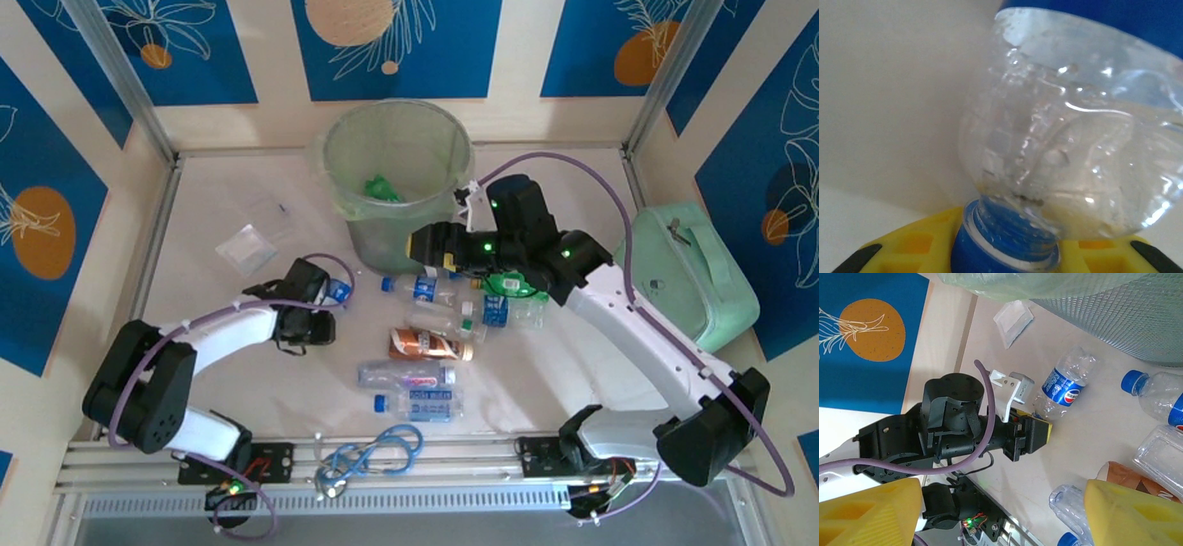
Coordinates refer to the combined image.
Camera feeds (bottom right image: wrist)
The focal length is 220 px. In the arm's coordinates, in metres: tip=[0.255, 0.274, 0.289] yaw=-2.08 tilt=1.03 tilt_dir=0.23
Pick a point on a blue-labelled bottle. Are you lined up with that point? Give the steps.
Blue-labelled bottle: at (1063, 387)
Going straight down, the gripper lands at: (1156, 471)
Gap right in the picture ≈ -0.107 m
Gap up in the picture ≈ 0.121 m
Picture right, in the arm's axes = (cos(yaw), sin(yaw)) = (cos(-2.08), sin(-2.08)) = (-0.487, -0.873)
Picture up, in the arm's axes = (-sin(yaw), cos(yaw)) = (0.873, -0.487)
Move = gap right × picture right + gap up × picture up = -0.107 × (-0.487, -0.873) + 0.121 × (0.873, -0.487) = (0.158, 0.034) m
Goal = tip + move = (0.255, 0.274) + (0.158, 0.034) = (0.413, 0.308) m
Length of the move = √(0.158² + 0.034²) = 0.162 m
Lined up (within 0.02 m)? 0.162 ≥ 0.02, so no
